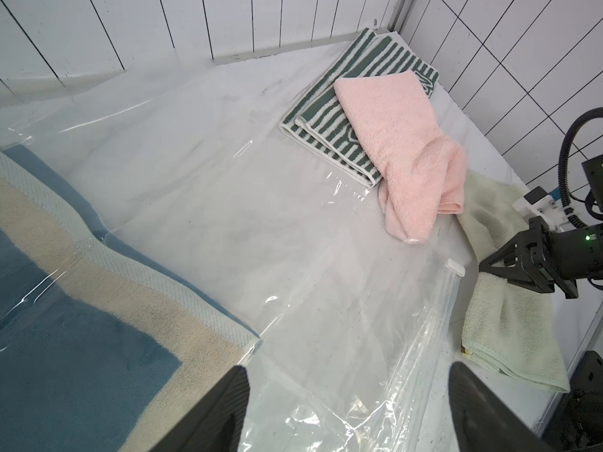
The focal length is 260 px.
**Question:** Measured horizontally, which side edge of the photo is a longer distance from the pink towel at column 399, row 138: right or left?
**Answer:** Left

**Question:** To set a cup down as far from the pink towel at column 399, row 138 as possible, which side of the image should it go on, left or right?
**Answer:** Left

